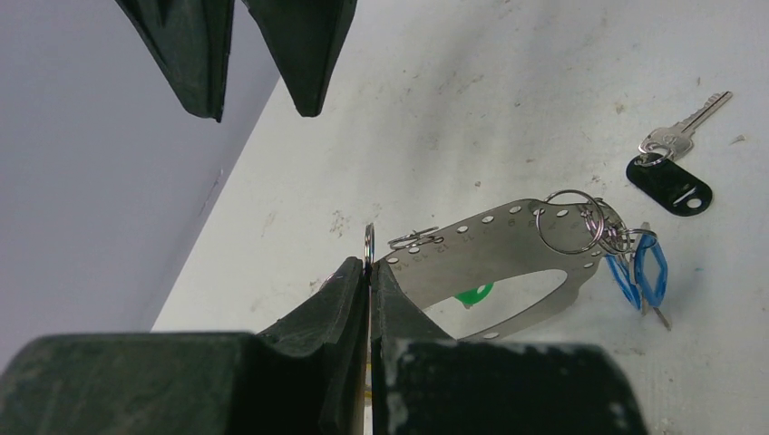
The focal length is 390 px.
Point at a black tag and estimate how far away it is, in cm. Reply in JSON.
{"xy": [674, 188], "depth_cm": 21.6}
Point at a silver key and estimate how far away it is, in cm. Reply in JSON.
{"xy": [671, 136], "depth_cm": 23.2}
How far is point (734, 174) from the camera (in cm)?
20.4
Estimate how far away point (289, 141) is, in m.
0.589
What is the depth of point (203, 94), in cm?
15.0
